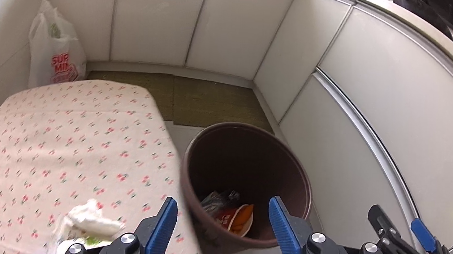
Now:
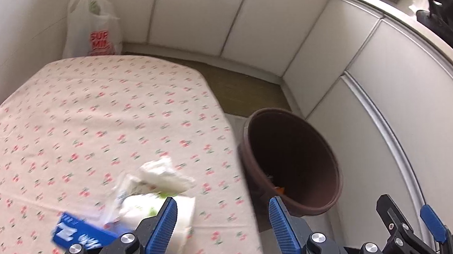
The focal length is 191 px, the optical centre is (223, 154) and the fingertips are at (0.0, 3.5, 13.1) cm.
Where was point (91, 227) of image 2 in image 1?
out of view
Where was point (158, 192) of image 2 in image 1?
[87, 237]
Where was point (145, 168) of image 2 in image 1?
[73, 213]
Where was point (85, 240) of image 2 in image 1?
out of view
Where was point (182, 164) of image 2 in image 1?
[117, 202]
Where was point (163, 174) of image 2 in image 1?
[85, 221]
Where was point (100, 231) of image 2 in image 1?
out of view
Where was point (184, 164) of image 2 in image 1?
[120, 201]
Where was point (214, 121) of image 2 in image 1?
[156, 147]
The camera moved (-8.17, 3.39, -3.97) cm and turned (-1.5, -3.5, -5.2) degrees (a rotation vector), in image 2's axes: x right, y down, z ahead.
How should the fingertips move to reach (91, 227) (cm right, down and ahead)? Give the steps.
Same point in image 1: out of view, so can't triangulate
Depth ≈ 15.0 cm
Right of the camera ≈ -13.6 cm
Down from the camera ≈ 7.5 cm
From the fingertips = (right, down, depth) − fingertips = (-13.6, 7.5, 15.0) − (0.0, 3.5, 13.1) = (-13.6, 4.0, 1.9) cm
Is that point where the fingertips would close? no
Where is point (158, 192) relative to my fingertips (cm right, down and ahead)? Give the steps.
Same point in image 1: (87, 237)
Lens distortion: too large to triangulate
Depth ≈ 22.3 cm
Right of the camera ≈ -8.0 cm
Down from the camera ≈ 4.8 cm
From the fingertips = (right, down, depth) − fingertips = (-8.0, 4.8, 22.3) − (0.0, 3.5, 13.1) = (-8.0, 1.3, 9.2) cm
Is that point where the fingertips would close? no
